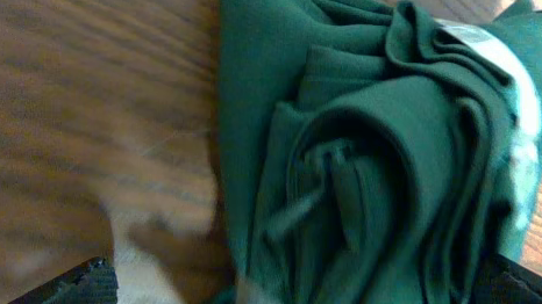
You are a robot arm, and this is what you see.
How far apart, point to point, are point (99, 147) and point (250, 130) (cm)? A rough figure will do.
About 4 centimetres
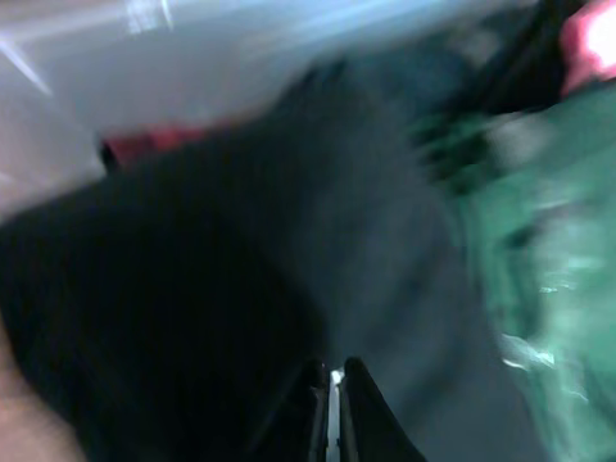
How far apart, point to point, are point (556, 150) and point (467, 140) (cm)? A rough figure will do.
About 3 centimetres
